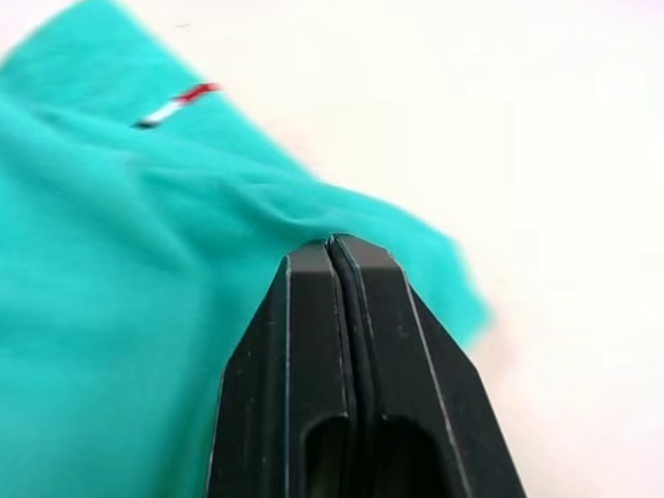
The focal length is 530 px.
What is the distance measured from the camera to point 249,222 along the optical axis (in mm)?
109

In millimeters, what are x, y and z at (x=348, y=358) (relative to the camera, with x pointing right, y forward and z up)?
(2, 63, -13)

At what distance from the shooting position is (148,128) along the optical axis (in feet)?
0.50

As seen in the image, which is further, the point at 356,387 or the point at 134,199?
the point at 134,199

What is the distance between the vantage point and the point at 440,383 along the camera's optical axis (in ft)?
0.20

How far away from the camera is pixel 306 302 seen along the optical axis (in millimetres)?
68

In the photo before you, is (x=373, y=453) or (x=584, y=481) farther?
(x=584, y=481)

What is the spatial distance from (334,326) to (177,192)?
67 millimetres

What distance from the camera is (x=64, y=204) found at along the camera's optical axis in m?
0.12

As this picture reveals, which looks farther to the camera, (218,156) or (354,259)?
(218,156)

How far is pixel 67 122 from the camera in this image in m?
0.14

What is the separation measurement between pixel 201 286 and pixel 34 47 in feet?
0.41

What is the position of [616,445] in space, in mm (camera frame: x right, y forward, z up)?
(59, 111, -41)

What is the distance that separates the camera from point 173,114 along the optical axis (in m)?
0.16

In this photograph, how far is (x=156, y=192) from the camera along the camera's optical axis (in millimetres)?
119

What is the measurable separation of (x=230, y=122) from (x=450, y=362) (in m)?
0.12

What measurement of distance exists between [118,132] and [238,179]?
4.7cm
